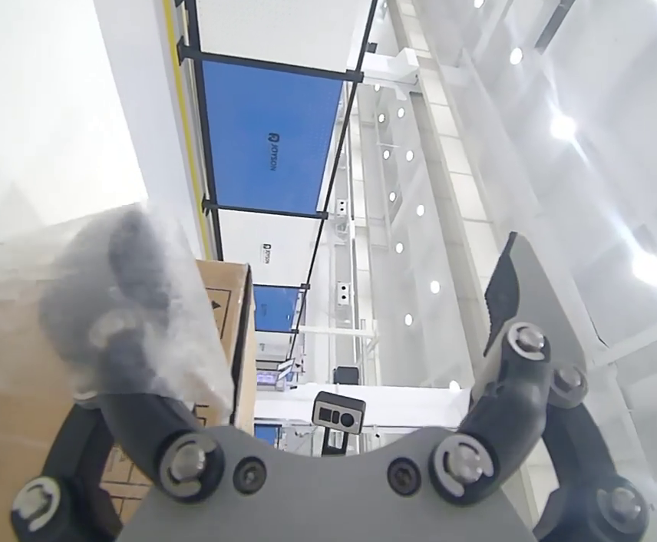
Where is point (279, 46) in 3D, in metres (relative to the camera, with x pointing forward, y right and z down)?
(2.084, -0.302, -1.384)

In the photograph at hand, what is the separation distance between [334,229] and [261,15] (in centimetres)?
537.7

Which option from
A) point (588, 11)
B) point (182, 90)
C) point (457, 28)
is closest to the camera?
point (182, 90)

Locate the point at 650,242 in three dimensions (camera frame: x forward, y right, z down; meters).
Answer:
(4.110, 3.754, -0.310)

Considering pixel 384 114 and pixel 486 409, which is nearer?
pixel 486 409

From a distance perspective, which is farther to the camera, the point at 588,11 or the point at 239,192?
the point at 588,11

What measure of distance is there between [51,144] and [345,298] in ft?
23.433

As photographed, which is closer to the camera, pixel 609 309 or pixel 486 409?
pixel 486 409

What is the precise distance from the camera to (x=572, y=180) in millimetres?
4924

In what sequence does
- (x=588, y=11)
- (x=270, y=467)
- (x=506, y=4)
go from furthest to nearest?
(x=506, y=4) > (x=588, y=11) > (x=270, y=467)

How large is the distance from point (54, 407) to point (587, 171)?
5.921m

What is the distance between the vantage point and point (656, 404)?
402.4 cm

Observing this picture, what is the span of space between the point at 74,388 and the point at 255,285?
4266 mm

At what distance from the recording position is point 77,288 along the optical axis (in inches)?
3.21

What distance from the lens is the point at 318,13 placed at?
1.924 meters

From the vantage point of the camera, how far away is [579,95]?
181.47 inches

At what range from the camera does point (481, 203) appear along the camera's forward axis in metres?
6.206

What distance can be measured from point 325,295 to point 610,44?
575.2cm

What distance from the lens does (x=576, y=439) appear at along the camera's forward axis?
77 millimetres

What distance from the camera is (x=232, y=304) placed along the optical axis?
263 mm

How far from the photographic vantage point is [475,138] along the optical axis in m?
6.235

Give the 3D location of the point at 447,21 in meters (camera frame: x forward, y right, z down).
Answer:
(6.642, 2.399, -4.965)

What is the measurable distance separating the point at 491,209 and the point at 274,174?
4.420 meters
